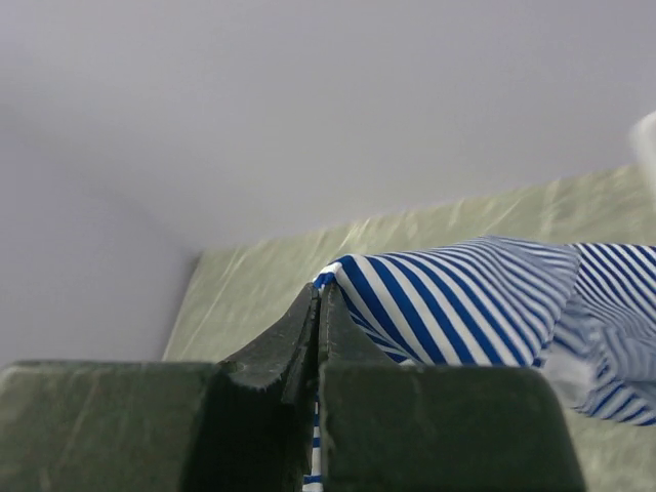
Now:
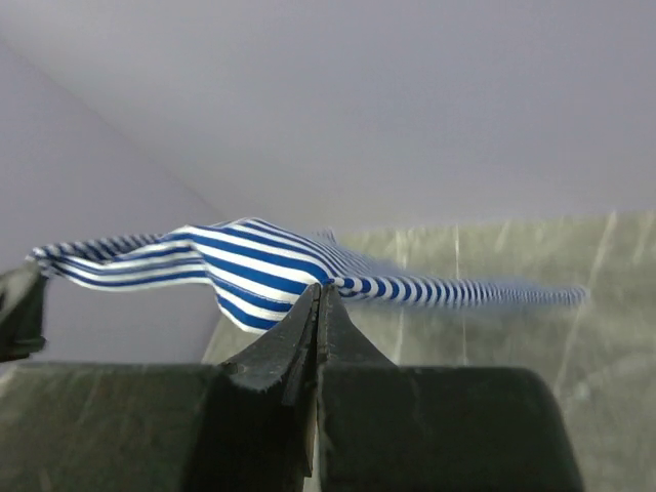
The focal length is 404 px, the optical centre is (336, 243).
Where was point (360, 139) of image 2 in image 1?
[312, 123]
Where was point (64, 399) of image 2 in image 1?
on the gripper
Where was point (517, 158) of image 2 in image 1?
[465, 131]
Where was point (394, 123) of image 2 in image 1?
[346, 102]
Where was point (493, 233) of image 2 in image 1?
[447, 212]
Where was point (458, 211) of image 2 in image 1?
[412, 194]
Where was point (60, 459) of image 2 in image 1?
on the gripper
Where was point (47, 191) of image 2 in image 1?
out of view
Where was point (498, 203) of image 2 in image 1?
[450, 181]
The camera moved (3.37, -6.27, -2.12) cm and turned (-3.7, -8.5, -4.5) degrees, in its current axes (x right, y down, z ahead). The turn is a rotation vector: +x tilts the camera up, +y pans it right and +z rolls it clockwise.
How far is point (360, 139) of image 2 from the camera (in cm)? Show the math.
Match in image 1: (312, 123)
Lens distortion: small
With the camera's turn undone = (312, 123) rotated by (3.7, 8.5, 4.5) degrees = (383, 94)
Disparity in y = 94 - 139 = -45 px
Pixels from centre = 94 - 243 = -149 px
Depth = (focal length * move down - pixels from centre * move ahead) / disparity = (404 * (-6.27) - (-149) * (-2.12)) / (-45) = (-2533.08 - 315.88) / (-45) = -2848.96 / (-45) = 63.3 cm
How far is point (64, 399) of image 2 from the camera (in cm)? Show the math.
Match in image 1: it moves with the camera, so can't triangulate
Estimated depth ≈ 3.2 cm
